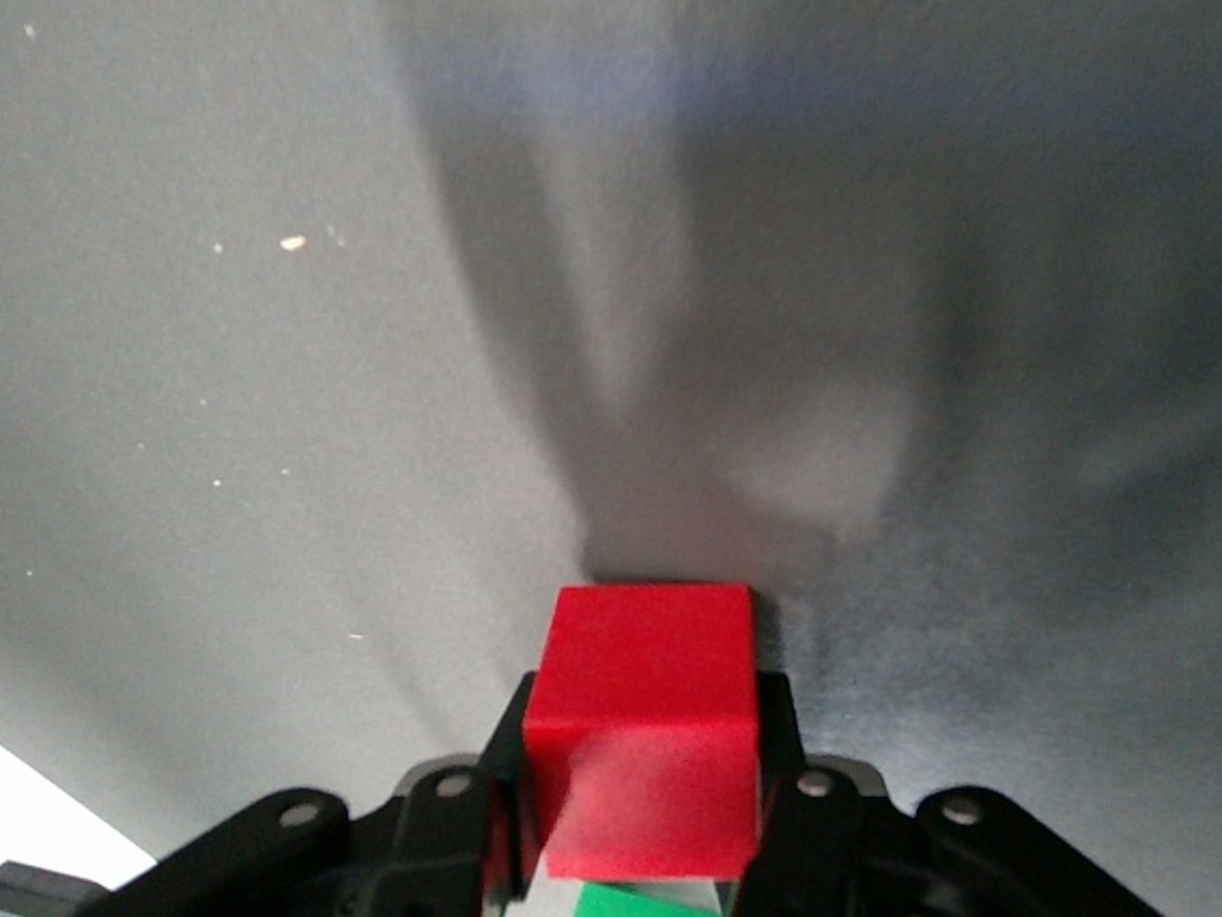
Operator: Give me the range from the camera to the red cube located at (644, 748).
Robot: roughly 12.4 centimeters
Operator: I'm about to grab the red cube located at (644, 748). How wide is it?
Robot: roughly 3.5 centimeters
